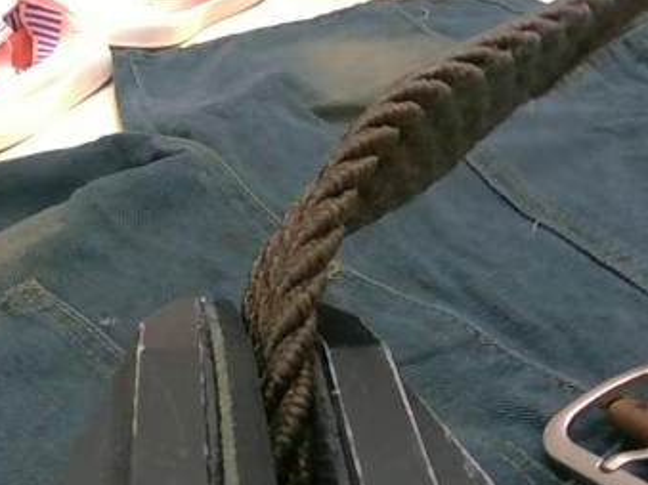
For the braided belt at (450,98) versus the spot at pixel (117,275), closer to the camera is the braided belt at (450,98).
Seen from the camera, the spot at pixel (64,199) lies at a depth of 0.339 metres.
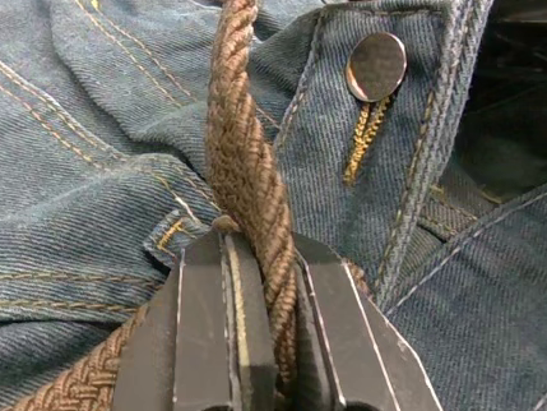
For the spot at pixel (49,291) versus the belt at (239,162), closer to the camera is the belt at (239,162).
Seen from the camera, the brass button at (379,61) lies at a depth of 0.113 metres.
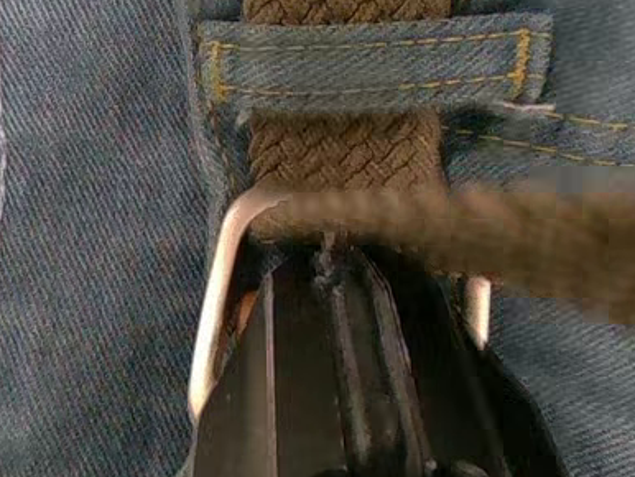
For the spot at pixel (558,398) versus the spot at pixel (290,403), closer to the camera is the spot at pixel (290,403).
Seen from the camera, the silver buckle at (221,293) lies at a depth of 0.098 metres.
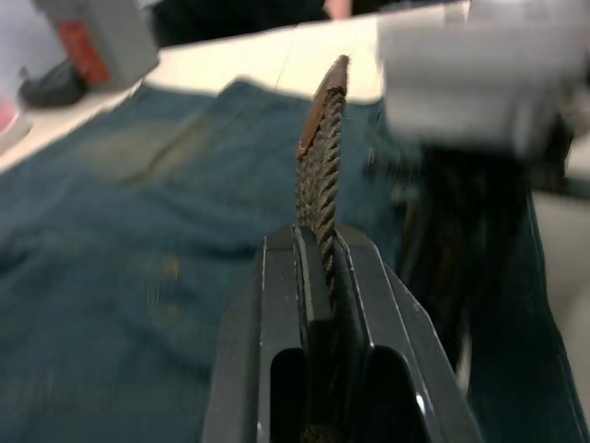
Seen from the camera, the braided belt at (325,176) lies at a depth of 0.083 metres.
